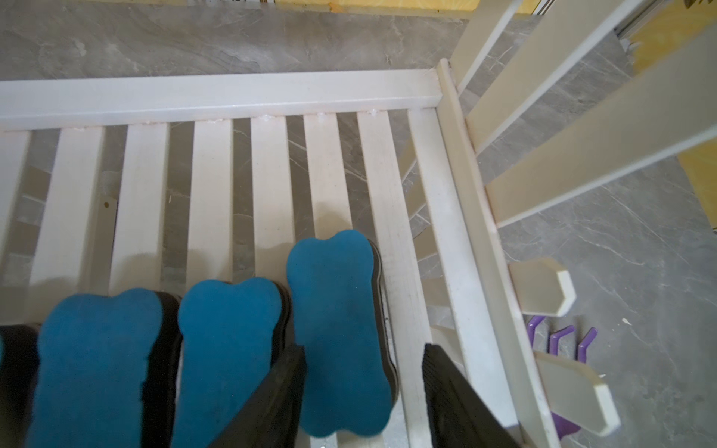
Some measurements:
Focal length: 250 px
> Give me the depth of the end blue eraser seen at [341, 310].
around 4.0 inches
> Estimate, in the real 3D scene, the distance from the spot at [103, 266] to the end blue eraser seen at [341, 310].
around 4.6 inches
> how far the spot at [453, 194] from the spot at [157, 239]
around 6.1 inches
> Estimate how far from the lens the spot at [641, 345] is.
around 10.8 inches
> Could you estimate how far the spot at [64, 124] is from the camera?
around 5.0 inches
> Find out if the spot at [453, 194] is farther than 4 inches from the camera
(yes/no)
yes
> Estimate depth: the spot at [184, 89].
around 5.3 inches
